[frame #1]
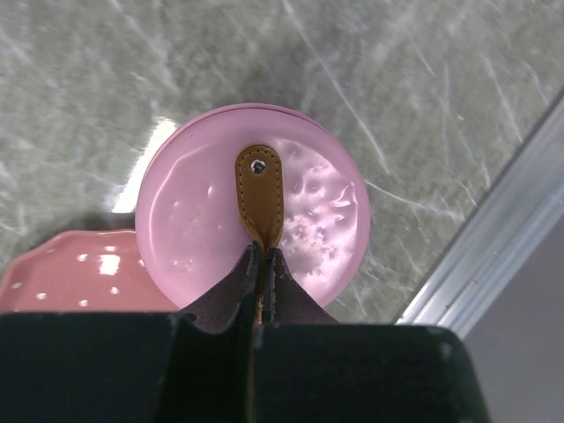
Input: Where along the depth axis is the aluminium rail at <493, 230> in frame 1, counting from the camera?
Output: about 36.3 cm
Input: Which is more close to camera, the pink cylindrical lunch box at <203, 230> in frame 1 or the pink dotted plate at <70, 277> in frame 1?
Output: the pink cylindrical lunch box
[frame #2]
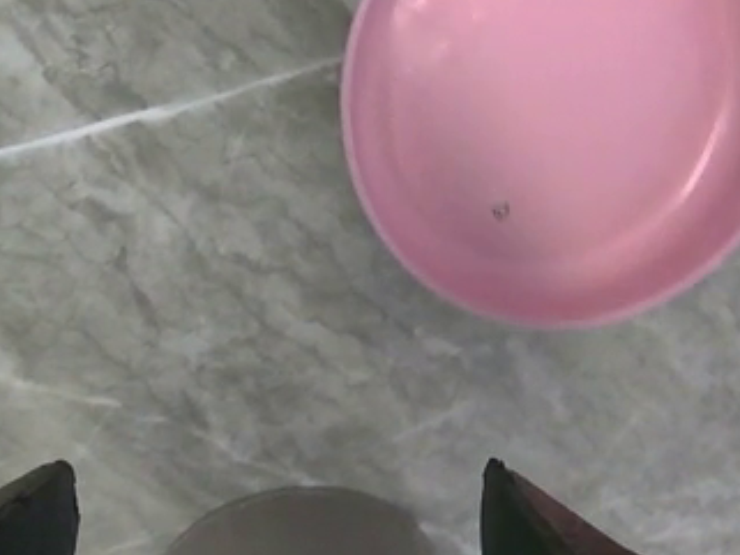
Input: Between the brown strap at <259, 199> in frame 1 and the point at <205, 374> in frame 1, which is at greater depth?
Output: the brown strap at <259, 199> in frame 1
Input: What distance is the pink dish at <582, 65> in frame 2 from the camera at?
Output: about 23.8 cm
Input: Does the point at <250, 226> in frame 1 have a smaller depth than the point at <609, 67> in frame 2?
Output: yes
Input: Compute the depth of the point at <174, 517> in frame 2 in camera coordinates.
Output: about 29.6 cm
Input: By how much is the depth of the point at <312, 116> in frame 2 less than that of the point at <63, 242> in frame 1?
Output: 4.0 cm
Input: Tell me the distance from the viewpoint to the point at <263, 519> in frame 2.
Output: about 28.9 cm
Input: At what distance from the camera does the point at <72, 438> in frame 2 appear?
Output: about 27.3 cm
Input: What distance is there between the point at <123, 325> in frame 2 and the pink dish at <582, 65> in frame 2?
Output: about 14.2 cm
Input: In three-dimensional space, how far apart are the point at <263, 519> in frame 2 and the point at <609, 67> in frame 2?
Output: about 16.9 cm
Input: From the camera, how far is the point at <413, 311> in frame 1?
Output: about 37.8 cm
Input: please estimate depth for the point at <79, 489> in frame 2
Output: about 28.3 cm
